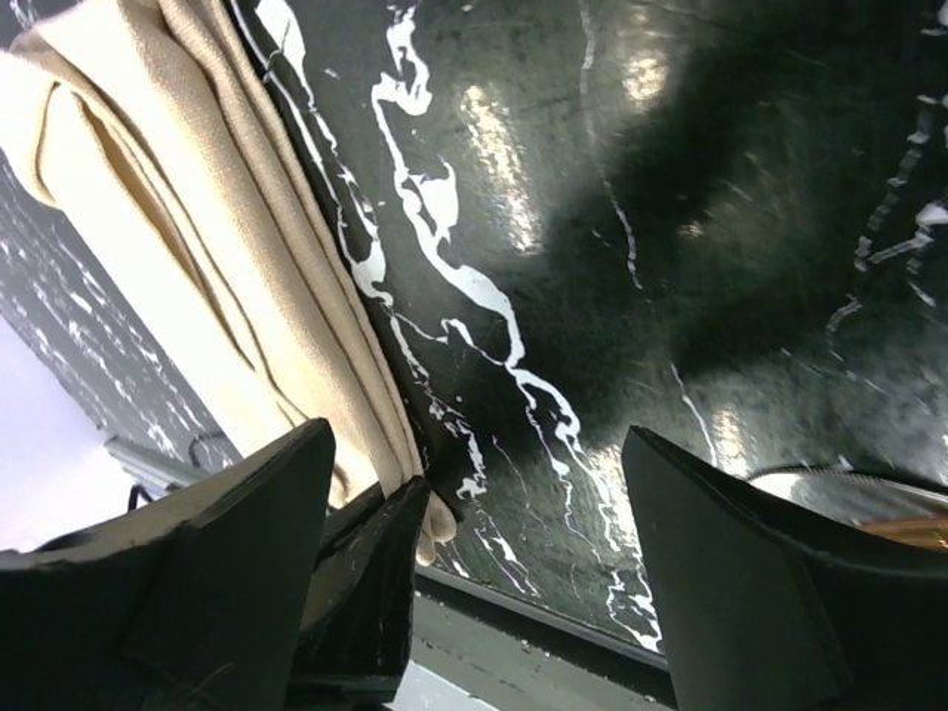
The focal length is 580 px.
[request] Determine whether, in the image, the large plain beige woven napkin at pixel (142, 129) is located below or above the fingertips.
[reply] above
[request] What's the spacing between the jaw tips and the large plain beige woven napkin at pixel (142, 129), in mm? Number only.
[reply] 152
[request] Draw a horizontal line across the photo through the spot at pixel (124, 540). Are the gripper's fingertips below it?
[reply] no
